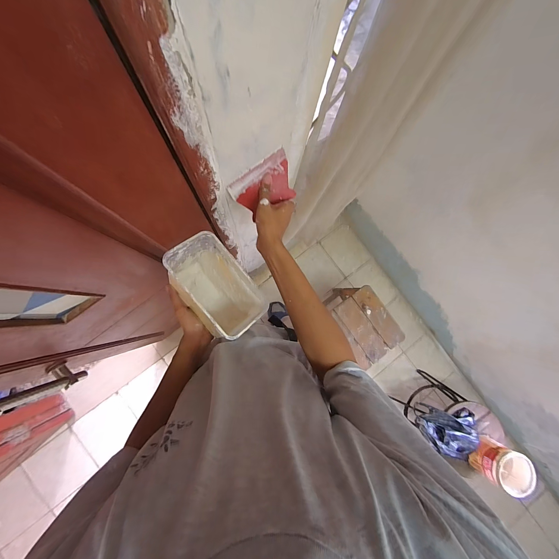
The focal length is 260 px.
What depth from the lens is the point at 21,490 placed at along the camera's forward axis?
143.3cm

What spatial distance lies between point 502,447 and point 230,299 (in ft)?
4.559

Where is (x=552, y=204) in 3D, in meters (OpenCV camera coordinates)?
(0.798, -0.219, 0.750)

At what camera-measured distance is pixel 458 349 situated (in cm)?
156.8

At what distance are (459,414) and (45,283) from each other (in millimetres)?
1596

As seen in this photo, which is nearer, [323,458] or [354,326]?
[323,458]

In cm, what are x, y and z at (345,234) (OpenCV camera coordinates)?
(43.3, -29.8, 168.7)

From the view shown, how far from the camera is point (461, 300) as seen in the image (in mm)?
1336

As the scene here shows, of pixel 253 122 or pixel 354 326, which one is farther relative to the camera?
pixel 354 326

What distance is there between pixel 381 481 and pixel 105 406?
5.808ft

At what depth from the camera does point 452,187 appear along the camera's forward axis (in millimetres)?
954

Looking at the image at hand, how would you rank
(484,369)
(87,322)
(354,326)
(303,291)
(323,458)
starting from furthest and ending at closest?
1. (484,369)
2. (354,326)
3. (87,322)
4. (303,291)
5. (323,458)

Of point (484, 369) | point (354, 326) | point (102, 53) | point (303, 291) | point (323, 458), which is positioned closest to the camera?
point (102, 53)

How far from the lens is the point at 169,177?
13.81 inches

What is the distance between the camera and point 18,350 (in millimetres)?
491

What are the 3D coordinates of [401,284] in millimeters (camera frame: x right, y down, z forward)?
(774, 34, 1625)

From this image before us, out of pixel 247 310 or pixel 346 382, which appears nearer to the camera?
pixel 346 382

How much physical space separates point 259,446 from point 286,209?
15.07 inches

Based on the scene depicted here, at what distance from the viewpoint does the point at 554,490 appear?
5.470 feet

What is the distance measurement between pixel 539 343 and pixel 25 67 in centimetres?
161.7

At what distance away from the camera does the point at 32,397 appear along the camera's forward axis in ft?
1.852

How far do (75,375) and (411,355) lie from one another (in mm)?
1763

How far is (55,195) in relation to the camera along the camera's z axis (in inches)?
10.59
